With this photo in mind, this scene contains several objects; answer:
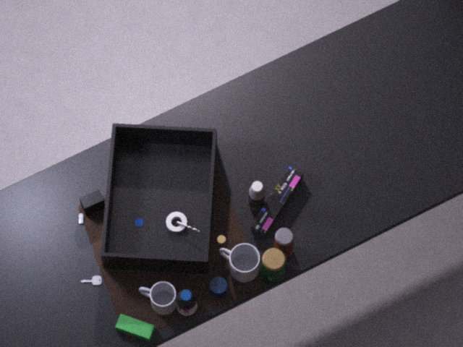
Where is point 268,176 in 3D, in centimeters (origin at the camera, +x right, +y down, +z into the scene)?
(10.9, 0.7, 480.0)

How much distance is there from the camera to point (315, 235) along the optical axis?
4.736 meters

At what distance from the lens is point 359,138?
4.841 metres

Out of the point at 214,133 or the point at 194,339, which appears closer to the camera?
the point at 214,133

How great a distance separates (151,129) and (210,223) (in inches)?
12.84

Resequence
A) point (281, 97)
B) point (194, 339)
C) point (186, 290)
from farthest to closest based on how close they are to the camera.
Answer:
point (194, 339), point (281, 97), point (186, 290)

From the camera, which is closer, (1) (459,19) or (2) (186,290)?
(2) (186,290)

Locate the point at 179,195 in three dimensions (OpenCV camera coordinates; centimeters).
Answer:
(-15.2, 6.4, 477.4)

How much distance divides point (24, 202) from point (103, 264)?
0.315m

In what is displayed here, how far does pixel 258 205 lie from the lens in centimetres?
472.7

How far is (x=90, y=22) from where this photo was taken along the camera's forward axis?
5.897 meters

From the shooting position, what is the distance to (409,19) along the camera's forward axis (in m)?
4.976

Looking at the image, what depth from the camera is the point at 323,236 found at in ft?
15.536

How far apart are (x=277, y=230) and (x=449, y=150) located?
23.76 inches

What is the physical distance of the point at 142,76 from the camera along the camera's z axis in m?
5.824

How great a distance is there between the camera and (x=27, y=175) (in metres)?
5.694

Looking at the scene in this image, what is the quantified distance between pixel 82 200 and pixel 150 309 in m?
0.368
